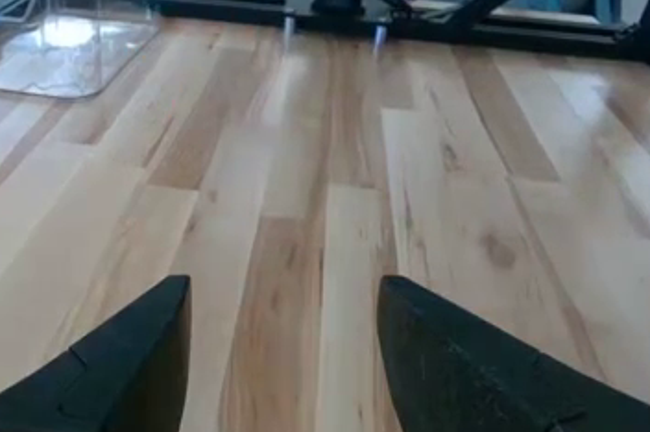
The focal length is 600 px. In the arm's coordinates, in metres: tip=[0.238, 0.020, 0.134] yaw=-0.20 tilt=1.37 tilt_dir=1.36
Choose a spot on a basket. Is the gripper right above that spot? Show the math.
Basket: pixel (39, 12)
Spot straight below the gripper: below the picture
Error right in the picture ≈ -0.172 m
Error up in the picture ≈ 0.411 m
Picture right, in the arm's axes = (cos(yaw), sin(yaw)) = (cos(-0.20), sin(-0.20)) = (0.980, -0.199)
Picture up, in the arm's axes = (-sin(yaw), cos(yaw)) = (0.199, 0.980)
Move = error right × picture right + error up × picture up = -0.172 × (0.980, -0.199) + 0.411 × (0.199, 0.980) = (-0.087, 0.437) m
Target = tip + move = (0.238, 0.020) + (-0.087, 0.437) = (0.151, 0.457) m
Length of the move = √((-0.087)² + 0.437²) = 0.446 m
Lined up (within 0.02 m)? 0.446 ≥ 0.02, so no
